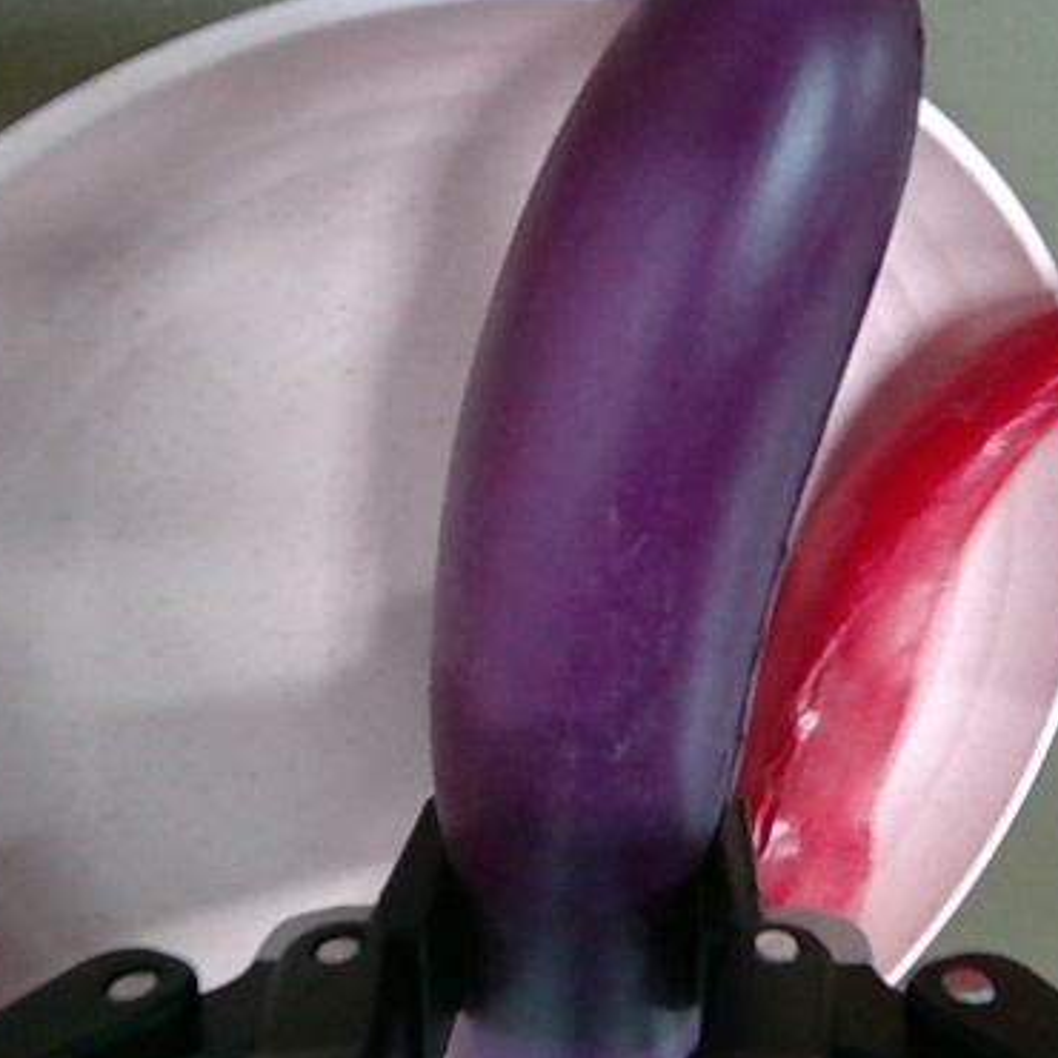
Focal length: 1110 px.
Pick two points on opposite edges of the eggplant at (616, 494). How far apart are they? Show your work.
Actual size ≈ 3.6 cm
Opposite edges: (453, 454), (786, 537)
Apparent size = √((786 − 453)² + (537 − 454)²) = 343 px
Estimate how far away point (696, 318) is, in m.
0.102
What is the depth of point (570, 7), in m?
0.134
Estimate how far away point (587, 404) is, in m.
0.106
